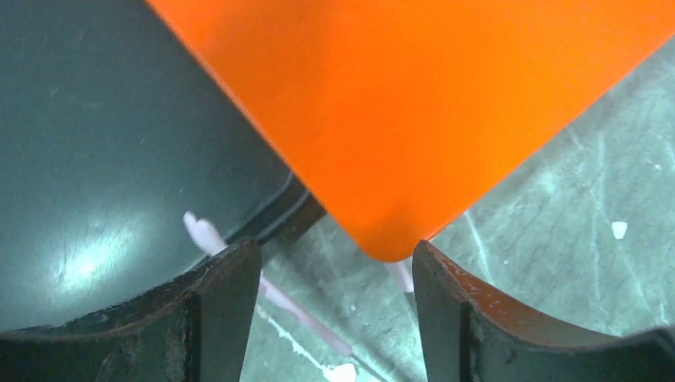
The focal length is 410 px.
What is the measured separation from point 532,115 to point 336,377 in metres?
0.163

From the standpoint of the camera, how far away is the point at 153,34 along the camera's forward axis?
0.229 metres

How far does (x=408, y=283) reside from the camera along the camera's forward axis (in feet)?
0.707

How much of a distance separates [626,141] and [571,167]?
37mm

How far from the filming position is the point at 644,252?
22.5cm

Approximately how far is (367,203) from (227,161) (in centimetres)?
9.7

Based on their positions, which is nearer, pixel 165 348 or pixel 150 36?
pixel 165 348

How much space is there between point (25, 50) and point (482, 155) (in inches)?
9.64

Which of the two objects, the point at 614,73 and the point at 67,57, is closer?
the point at 614,73

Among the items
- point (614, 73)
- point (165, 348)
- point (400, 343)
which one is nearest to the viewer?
point (165, 348)

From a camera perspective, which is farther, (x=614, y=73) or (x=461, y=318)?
(x=614, y=73)

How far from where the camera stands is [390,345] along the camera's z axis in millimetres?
220

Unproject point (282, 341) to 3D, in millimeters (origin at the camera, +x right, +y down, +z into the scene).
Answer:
(-29, 81, 220)

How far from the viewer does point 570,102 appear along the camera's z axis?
15.8cm

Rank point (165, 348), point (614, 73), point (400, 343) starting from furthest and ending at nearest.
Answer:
point (400, 343), point (614, 73), point (165, 348)

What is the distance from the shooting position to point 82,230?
8.73 inches

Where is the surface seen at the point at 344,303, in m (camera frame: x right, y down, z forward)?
(0.004, 0.061, 0.221)

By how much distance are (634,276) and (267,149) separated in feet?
0.718

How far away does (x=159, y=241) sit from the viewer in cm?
22.2

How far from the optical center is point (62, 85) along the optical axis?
22.7 cm

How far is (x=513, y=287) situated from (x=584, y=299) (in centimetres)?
4.2

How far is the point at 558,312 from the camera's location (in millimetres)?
223

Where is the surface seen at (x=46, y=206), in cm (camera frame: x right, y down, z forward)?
(-15.5, 0.8, 22.2)
